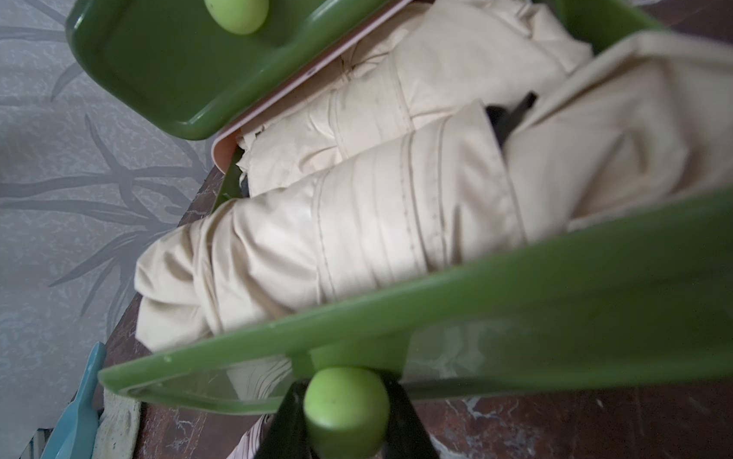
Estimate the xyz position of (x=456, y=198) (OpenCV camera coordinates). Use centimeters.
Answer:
(1.9, -0.6, 6.4)

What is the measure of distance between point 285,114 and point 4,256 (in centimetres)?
63.5

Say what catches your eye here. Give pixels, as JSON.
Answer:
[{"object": "open drawer", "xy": [522, 280]}]

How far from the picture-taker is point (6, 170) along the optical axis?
17.27 inches

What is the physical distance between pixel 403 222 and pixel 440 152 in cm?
1.8

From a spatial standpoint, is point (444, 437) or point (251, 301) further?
point (444, 437)

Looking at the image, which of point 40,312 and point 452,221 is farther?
point 40,312

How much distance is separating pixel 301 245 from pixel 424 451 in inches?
2.12

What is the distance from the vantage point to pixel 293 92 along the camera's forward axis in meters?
0.156

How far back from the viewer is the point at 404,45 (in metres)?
0.112

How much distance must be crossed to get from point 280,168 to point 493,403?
0.159 metres

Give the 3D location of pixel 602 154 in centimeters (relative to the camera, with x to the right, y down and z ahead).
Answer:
(4.3, -1.3, 5.7)

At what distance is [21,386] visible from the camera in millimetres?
459

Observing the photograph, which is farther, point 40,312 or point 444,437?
point 40,312

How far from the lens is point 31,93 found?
0.459 m

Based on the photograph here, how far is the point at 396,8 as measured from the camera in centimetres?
12.1

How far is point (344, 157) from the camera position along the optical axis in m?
0.111

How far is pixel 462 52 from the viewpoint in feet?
0.318
